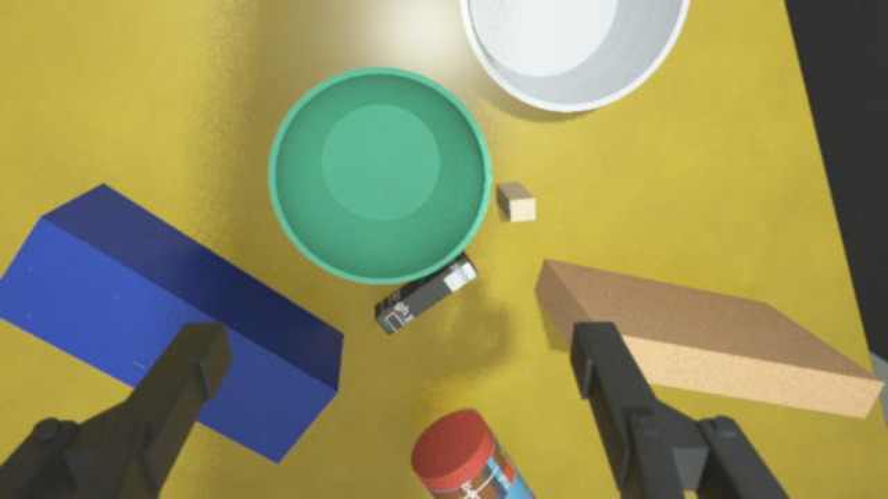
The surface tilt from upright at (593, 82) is 11°.
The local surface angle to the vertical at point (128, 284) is 90°.
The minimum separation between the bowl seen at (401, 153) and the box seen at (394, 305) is 2.6 cm.
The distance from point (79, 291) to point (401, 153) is 21.6 cm.
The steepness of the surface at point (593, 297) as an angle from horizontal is 90°.
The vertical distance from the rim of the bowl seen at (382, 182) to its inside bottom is 5.5 cm.
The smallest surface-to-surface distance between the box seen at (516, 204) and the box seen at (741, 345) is 5.2 cm.
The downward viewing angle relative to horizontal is 69°.
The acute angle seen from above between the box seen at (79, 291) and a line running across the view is 39°.
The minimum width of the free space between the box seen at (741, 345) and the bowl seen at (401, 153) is 7.8 cm.
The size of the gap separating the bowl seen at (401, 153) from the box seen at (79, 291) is 5.8 cm.
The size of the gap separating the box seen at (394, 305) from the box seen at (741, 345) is 5.4 cm.
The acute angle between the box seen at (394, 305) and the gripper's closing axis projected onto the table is 35°.
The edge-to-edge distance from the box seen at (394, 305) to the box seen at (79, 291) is 3.3 cm.
